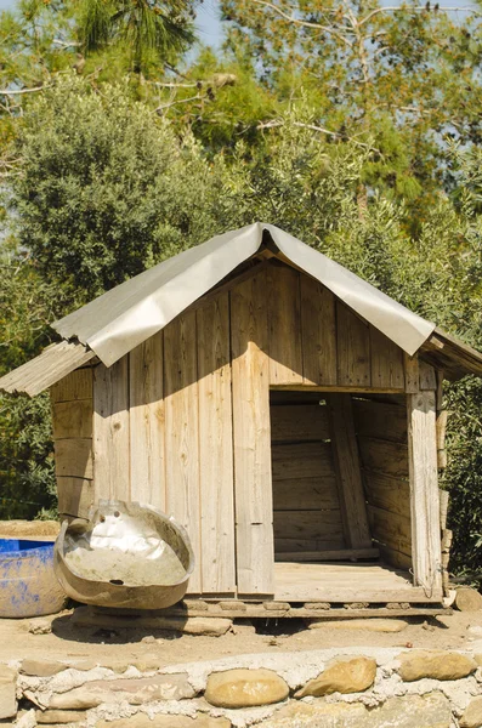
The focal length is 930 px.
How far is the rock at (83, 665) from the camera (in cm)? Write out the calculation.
Endpoints: (69, 664), (97, 664)
Actual size ≈ 15.6 cm
Size in the image = 97 - 69 = 28 px
Depth = focal length · actual size / size in the image = 930 · 15.6 / 28 = 518.1 cm
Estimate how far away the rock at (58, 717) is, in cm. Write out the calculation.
Endpoints: (36, 717), (85, 717)
Actual size ≈ 27.5 cm
Size in the image = 85 - 36 = 49 px
Depth = focal length · actual size / size in the image = 930 · 27.5 / 49 = 521.9 cm
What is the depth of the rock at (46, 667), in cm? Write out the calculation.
Endpoints: (20, 667), (66, 669)
Actual size ≈ 25.3 cm
Size in the image = √((66 - 20)² + (669 - 667)²) = 46 px
Depth = focal length · actual size / size in the image = 930 · 25.3 / 46 = 511.5 cm
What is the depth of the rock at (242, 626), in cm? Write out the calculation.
Endpoints: (232, 627), (255, 627)
Actual size ≈ 15.4 cm
Size in the image = 255 - 232 = 23 px
Depth = focal length · actual size / size in the image = 930 · 15.4 / 23 = 622.7 cm
